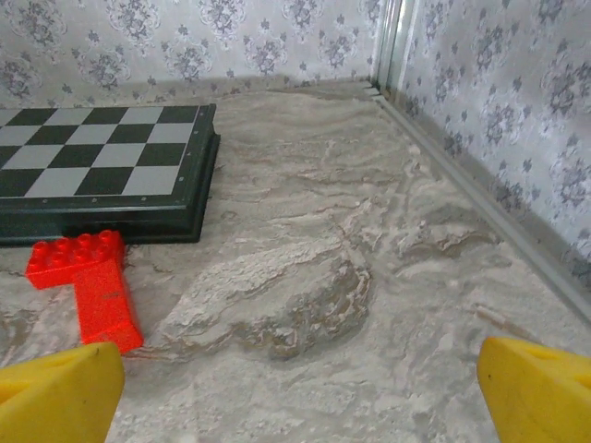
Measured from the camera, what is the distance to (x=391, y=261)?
0.978 ft

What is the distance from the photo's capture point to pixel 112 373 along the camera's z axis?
9.0cm

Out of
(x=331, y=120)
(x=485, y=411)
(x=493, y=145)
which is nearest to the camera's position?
(x=485, y=411)

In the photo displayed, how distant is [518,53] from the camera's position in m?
0.37

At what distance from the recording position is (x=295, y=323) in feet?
0.84

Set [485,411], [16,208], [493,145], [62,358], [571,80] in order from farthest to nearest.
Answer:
1. [493,145]
2. [571,80]
3. [16,208]
4. [485,411]
5. [62,358]

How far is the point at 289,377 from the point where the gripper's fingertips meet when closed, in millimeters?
149

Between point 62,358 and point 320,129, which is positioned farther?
point 320,129

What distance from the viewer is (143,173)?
1.043 ft

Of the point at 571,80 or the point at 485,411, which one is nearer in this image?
the point at 485,411

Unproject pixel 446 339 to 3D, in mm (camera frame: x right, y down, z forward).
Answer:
(103, 81, 248)

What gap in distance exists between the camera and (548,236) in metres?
0.37

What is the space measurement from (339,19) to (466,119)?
246mm

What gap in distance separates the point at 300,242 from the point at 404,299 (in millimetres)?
98

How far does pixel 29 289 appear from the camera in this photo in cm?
27.5

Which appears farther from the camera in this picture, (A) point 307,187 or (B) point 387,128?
(B) point 387,128

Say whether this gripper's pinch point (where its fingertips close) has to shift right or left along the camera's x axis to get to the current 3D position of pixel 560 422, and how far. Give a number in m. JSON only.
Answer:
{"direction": "right", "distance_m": 0.048}

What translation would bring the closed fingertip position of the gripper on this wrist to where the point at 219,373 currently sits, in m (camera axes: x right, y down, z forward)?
(-0.050, 0.061, 0.136)

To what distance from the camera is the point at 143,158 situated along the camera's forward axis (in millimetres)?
334

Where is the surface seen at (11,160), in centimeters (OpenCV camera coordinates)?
(-26.4, -5.7, 33.0)

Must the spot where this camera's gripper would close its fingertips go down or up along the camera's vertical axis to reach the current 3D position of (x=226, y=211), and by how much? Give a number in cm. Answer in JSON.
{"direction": "up", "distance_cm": 4.5}

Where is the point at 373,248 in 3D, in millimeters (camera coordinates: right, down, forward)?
(66, 23, 309)

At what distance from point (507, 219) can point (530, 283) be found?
95 mm

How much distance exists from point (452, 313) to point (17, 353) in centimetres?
30.1

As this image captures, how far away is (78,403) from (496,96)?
469mm

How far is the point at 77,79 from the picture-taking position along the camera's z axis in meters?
0.50

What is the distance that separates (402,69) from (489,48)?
0.19 meters
